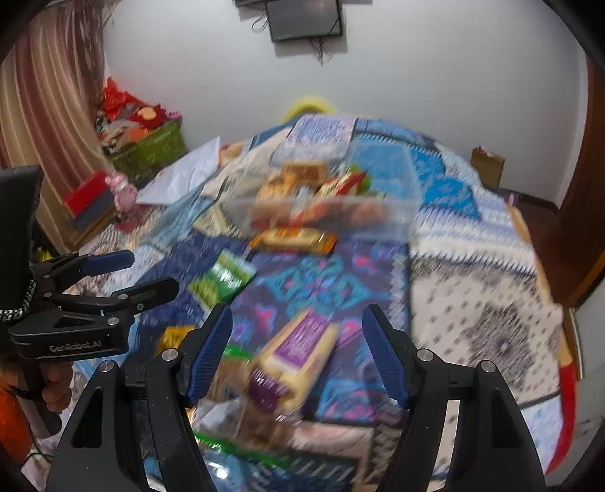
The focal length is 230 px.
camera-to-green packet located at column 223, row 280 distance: 267 millimeters
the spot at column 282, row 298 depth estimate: 252 millimeters
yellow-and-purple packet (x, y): column 299, row 352
